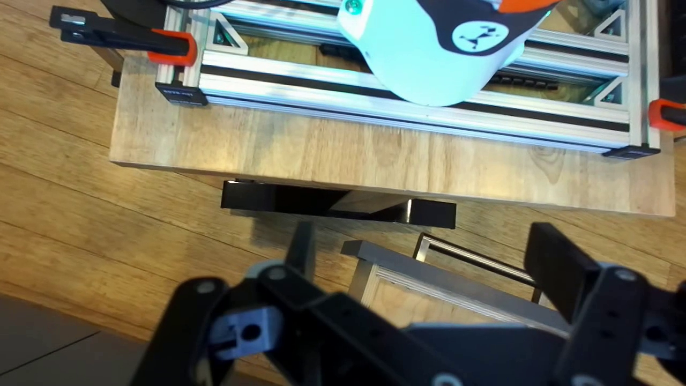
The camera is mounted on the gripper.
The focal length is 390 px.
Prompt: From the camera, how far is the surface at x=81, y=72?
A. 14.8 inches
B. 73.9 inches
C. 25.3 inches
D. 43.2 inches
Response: D

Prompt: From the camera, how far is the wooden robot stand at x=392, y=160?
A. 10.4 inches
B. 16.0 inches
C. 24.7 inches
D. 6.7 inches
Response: B

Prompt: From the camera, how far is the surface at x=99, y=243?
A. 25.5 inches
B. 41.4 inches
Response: B

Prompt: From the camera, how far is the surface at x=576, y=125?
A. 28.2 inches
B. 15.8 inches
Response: B

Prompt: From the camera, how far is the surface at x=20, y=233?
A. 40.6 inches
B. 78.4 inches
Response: A

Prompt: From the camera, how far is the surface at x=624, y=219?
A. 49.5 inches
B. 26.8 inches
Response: A

